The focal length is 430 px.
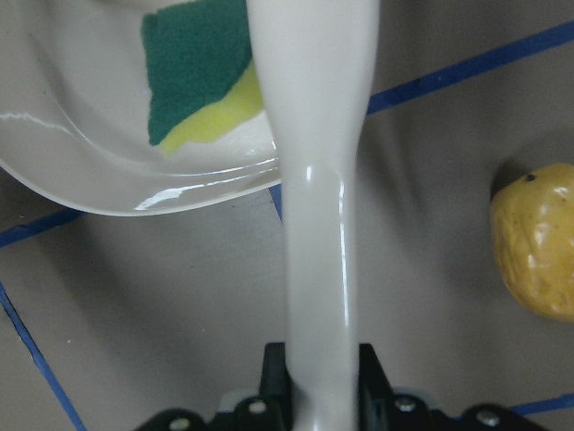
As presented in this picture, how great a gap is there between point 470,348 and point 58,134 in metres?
0.304

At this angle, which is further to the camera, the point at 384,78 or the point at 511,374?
the point at 511,374

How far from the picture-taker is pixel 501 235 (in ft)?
0.758

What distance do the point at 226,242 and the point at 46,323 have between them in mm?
171

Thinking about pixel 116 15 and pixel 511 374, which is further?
pixel 511 374

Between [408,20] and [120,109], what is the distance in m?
0.180

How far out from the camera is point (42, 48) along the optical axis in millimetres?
263

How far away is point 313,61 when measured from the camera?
0.405 feet

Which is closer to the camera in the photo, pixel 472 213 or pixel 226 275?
pixel 472 213

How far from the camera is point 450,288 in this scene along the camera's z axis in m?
0.279

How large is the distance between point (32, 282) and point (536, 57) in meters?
0.373

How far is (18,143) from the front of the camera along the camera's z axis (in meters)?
0.242

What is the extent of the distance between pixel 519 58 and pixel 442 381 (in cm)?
21.6

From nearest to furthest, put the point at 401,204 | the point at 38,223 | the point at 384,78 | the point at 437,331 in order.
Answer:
the point at 384,78, the point at 401,204, the point at 437,331, the point at 38,223

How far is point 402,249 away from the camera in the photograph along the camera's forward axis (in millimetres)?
276

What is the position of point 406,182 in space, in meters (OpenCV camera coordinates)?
(0.073, -0.020, 0.262)

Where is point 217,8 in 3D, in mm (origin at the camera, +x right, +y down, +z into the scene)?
(-38, -112, 231)

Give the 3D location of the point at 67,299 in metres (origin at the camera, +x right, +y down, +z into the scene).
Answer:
(-0.169, 0.064, 0.330)

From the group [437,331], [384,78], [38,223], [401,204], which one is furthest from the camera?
[38,223]

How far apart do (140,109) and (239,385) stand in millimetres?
214

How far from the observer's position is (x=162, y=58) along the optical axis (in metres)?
0.252

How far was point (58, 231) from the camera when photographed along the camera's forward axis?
313 mm

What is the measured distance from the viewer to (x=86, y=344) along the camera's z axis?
341 mm
